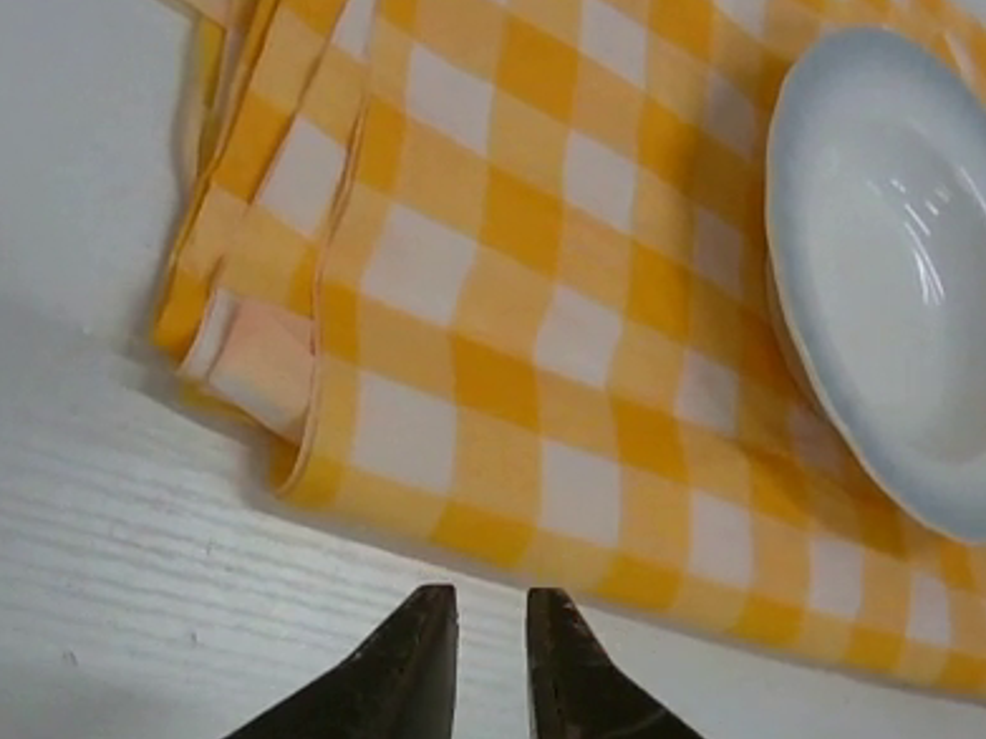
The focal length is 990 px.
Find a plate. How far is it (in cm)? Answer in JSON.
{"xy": [921, 311], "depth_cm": 37.9}
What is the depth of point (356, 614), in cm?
23.3
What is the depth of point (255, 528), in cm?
22.1
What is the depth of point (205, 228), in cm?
21.8
